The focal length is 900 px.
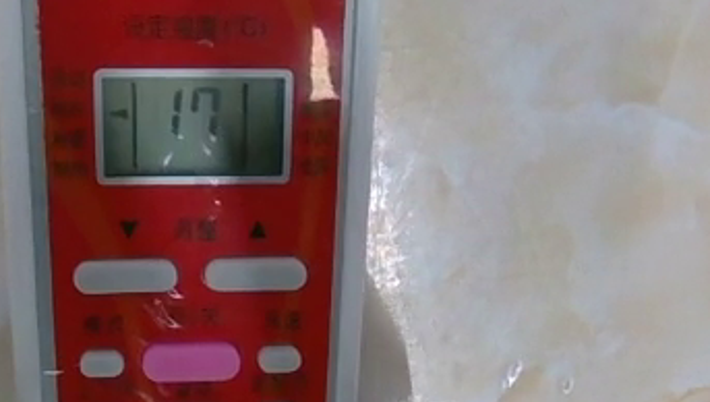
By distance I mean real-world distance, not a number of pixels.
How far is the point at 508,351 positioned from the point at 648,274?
0.093 feet

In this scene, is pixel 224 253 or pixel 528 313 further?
pixel 528 313

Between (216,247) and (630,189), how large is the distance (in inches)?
2.97

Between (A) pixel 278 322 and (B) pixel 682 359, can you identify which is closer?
(A) pixel 278 322

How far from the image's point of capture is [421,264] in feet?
0.52

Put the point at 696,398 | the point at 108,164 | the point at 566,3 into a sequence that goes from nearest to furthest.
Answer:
the point at 108,164 < the point at 566,3 < the point at 696,398

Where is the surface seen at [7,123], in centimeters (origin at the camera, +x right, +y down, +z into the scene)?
(-4.8, -1.1, 12.0)

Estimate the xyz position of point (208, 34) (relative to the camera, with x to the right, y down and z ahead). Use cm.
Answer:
(-2.0, -2.3, 12.4)

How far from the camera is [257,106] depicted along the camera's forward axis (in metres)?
0.13

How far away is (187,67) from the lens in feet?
0.41

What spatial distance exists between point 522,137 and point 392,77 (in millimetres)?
25

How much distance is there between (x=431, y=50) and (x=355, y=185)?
2.9cm

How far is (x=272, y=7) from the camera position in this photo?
0.414ft

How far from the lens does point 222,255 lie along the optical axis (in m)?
0.13

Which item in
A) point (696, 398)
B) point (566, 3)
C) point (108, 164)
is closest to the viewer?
point (108, 164)

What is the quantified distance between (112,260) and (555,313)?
81mm

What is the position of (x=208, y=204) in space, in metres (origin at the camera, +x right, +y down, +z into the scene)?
(-0.021, 0.000, 0.128)

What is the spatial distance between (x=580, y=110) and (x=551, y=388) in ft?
0.16

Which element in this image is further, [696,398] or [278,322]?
[696,398]

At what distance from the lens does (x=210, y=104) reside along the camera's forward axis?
0.414 ft

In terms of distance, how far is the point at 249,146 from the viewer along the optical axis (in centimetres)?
12.8

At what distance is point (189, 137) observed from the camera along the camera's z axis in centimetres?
12.6

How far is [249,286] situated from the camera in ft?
0.43
